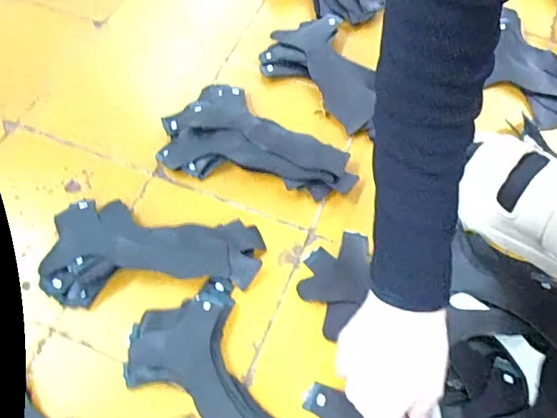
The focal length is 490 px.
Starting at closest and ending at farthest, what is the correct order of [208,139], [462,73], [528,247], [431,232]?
[462,73], [431,232], [528,247], [208,139]

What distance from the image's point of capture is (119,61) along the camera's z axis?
71.8 centimetres

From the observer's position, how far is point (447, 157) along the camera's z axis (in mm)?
294

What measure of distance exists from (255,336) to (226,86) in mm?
316

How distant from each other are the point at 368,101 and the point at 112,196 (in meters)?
0.327

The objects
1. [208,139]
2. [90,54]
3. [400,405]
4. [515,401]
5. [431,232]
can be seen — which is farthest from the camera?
[90,54]

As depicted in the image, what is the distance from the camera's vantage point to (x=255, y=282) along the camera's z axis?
19.96 inches

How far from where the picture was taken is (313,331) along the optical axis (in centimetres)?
48.3

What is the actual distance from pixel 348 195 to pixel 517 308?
0.676 ft

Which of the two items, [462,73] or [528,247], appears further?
[528,247]

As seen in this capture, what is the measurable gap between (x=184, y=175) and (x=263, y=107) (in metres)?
0.134

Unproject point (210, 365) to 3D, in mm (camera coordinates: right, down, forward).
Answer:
(-65, 149, 464)

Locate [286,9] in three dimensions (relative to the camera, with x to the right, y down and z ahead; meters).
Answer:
(0.012, -0.293, 0.719)

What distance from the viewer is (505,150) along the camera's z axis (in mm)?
516

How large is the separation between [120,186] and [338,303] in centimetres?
28.1

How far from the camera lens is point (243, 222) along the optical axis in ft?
1.769

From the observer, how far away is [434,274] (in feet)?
1.044

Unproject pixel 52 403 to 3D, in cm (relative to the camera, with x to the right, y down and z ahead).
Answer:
(-20.9, 18.0, 45.2)

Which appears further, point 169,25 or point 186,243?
point 169,25

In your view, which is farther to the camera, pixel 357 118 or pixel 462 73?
pixel 357 118

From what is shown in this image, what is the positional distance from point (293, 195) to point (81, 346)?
0.889ft

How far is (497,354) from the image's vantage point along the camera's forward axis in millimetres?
456

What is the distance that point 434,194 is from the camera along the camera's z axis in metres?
0.302
